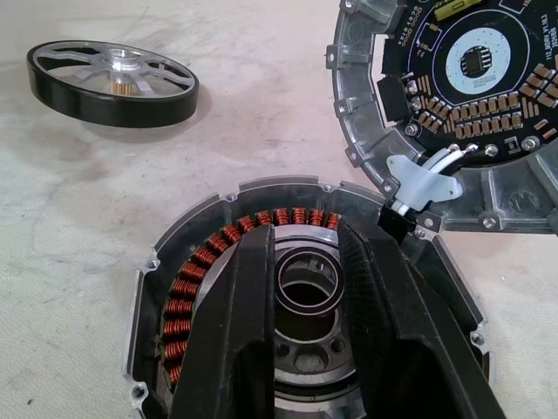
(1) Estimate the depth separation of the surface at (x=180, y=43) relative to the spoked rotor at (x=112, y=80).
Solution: Approximately 3.0 inches
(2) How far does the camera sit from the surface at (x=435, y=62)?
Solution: Approximately 3.8 inches
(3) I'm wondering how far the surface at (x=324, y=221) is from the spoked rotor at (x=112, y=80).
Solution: Approximately 5.9 inches
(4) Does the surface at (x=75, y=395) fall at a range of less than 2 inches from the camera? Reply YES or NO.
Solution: NO
